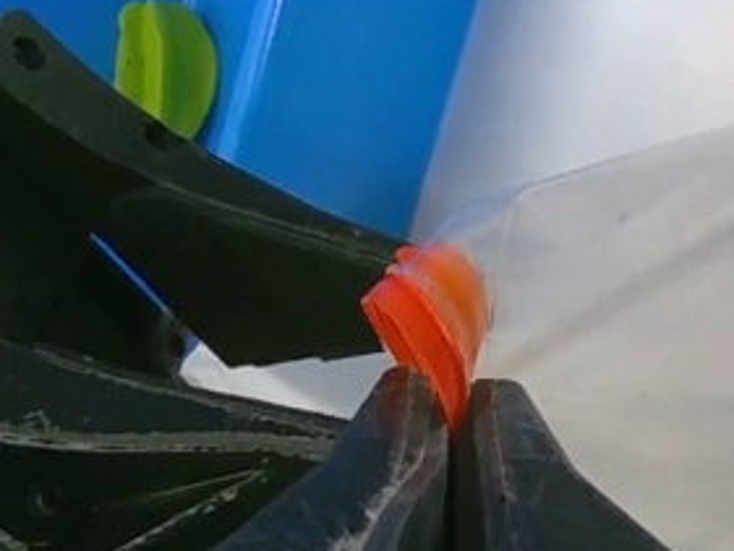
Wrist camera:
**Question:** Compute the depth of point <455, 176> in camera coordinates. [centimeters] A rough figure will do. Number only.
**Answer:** 51

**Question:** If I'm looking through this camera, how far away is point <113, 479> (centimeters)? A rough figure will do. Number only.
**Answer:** 22

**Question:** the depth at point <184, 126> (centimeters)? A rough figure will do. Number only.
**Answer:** 65

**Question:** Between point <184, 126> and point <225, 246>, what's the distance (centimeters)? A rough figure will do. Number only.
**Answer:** 41

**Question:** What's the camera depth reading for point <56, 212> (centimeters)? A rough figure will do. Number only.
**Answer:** 25

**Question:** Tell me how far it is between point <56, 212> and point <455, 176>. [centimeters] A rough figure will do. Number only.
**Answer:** 28

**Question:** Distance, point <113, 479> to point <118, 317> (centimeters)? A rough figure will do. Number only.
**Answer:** 6

